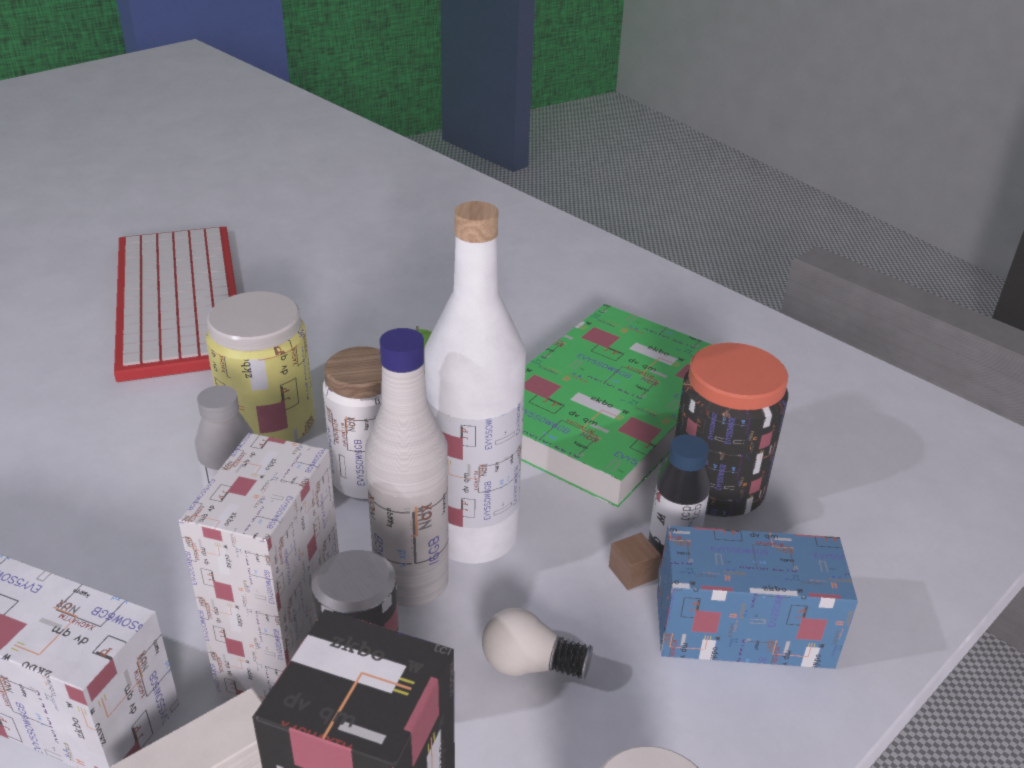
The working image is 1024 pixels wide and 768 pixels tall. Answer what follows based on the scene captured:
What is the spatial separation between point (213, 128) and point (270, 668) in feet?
3.632

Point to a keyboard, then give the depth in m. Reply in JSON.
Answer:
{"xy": [168, 300], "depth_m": 1.121}

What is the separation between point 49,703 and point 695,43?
3795 mm

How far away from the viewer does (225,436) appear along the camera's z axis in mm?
784

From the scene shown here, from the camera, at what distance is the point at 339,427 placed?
0.843 m

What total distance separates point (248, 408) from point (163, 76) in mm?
1077

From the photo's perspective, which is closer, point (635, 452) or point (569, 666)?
point (569, 666)

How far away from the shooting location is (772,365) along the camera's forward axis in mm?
844

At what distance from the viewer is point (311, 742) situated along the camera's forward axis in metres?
0.473

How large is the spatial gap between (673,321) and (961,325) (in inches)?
35.03

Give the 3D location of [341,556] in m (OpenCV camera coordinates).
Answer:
(-0.110, 0.111, 0.650)

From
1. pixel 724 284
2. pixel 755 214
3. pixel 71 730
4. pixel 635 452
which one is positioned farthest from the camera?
pixel 755 214

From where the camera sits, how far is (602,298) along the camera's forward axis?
1.185m

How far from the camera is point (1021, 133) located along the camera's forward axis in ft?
9.722

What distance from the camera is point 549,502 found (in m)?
0.896

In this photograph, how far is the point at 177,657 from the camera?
0.747 m

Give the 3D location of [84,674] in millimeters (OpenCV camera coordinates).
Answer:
(-260, 177, 613)

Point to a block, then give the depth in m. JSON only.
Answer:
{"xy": [634, 561], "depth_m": 0.800}

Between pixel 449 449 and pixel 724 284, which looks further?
pixel 724 284
